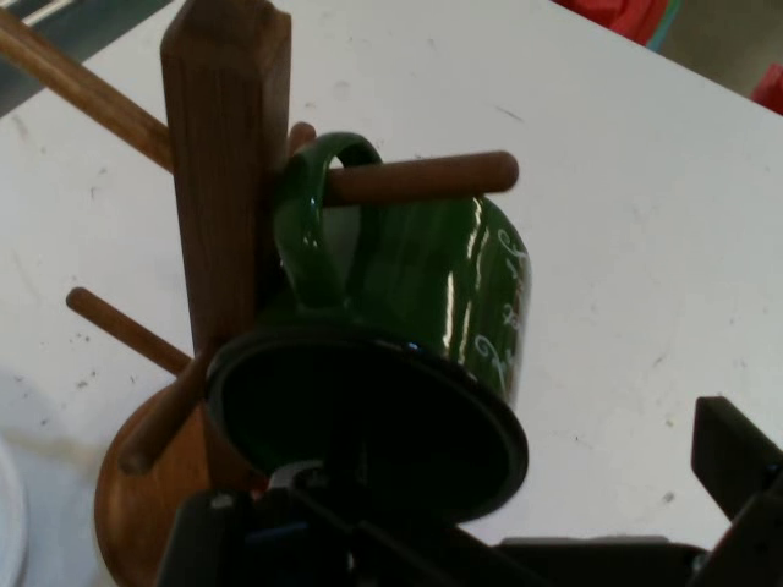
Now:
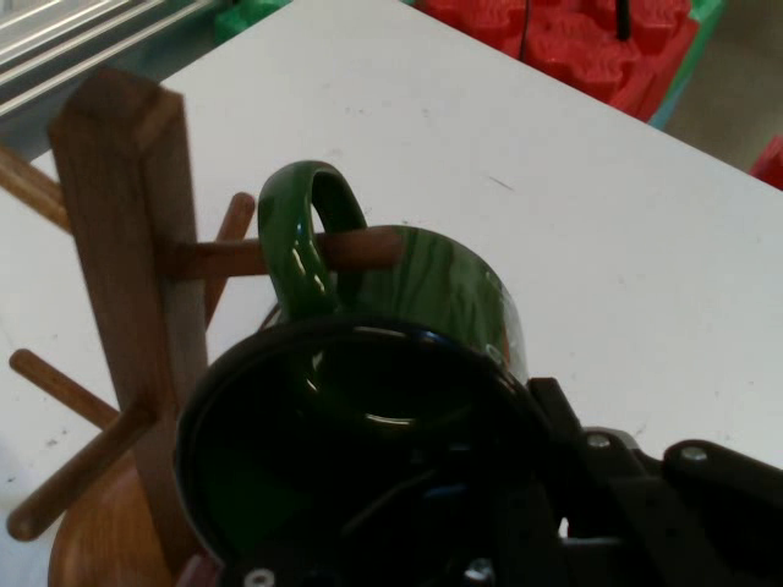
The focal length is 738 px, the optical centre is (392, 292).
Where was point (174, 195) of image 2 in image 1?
[278, 122]
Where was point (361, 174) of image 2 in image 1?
[370, 106]
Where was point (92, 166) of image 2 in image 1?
[206, 92]
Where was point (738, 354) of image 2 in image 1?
[750, 278]
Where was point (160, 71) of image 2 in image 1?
[147, 1]
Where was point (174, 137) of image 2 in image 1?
[284, 60]
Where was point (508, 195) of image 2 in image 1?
[519, 125]
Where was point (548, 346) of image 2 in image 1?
[567, 277]
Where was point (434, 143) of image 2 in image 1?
[442, 73]
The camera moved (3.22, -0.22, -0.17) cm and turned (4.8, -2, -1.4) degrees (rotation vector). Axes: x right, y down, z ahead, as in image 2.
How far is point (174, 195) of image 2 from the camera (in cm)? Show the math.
In image 1: (278, 122)
Lens distortion: small
Without the rotation = (278, 122) rotated by (-4.8, 2, 1.4) degrees = (309, 184)
Shift in x = 309 - 174 = 135 px
Pixels from centre = 309 - 392 = -83 px
Depth = (focal length * move right - pixels from centre * move ahead) / shift = (738 * 3.22 - (-83) * (-0.17)) / 135 = (2376.36 - 14.11) / 135 = 2362.25 / 135 = 17.5 cm
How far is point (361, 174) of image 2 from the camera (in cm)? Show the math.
In image 1: (370, 106)
Lens distortion: small
Without the rotation = (370, 106) rotated by (-4.8, 2, 1.4) degrees = (400, 170)
Shift in x = 400 - 361 = 39 px
Pixels from centre = 400 - 392 = 8 px
Depth = (focal length * move right - pixels from centre * move ahead) / shift = (738 * 3.22 - 8 * (-0.17)) / 39 = (2376.36 - (-1.36)) / 39 = 2377.72 / 39 = 61.0 cm
